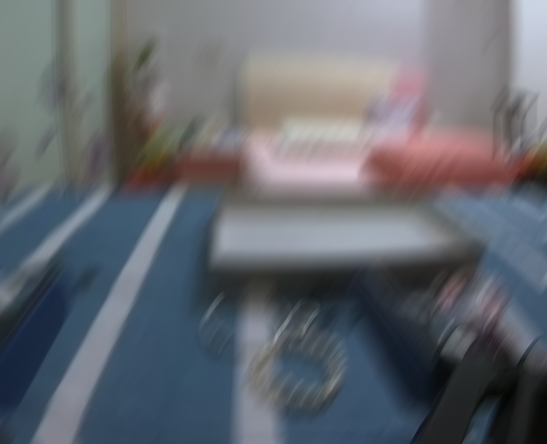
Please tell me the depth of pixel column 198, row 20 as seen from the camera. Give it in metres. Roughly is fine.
2.0

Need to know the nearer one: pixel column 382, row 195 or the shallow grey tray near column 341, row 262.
shallow grey tray near column 341, row 262

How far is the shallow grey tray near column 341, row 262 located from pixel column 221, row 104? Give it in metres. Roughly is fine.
2.2

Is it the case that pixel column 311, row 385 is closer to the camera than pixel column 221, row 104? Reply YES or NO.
YES

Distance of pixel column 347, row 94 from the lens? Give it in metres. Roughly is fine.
2.3

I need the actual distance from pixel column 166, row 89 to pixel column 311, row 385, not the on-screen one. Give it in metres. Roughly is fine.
2.4

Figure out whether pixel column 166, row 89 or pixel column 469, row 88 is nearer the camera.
pixel column 166, row 89

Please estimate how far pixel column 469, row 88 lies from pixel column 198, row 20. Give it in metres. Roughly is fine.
2.4

